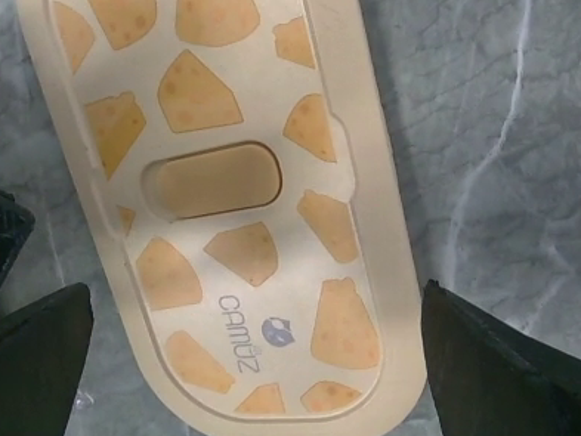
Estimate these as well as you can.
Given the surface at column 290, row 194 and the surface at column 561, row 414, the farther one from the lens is the surface at column 290, row 194.
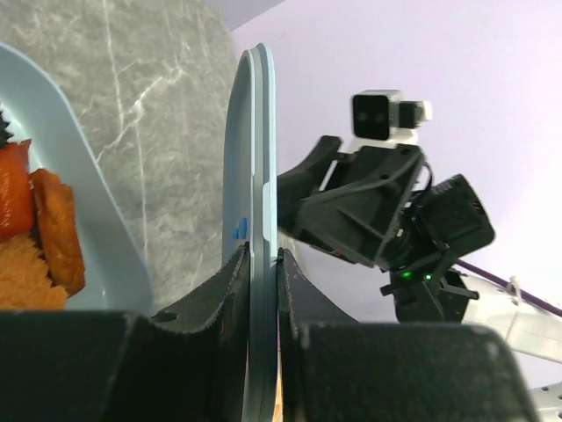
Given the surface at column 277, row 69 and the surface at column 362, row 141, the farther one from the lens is the surface at column 277, row 69.
